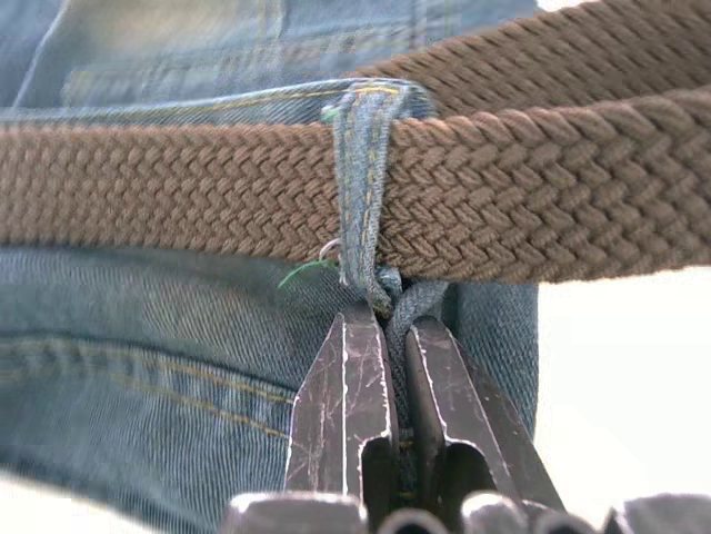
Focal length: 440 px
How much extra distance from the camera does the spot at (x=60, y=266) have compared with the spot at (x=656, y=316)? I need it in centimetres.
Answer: 2.5
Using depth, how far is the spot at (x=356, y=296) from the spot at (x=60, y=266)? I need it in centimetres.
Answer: 8.7
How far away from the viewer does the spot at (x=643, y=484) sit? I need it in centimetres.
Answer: 8.6
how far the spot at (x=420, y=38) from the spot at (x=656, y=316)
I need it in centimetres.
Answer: 9.9
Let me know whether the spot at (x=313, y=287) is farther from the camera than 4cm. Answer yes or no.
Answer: Yes
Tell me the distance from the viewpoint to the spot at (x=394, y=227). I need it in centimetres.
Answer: 8.4
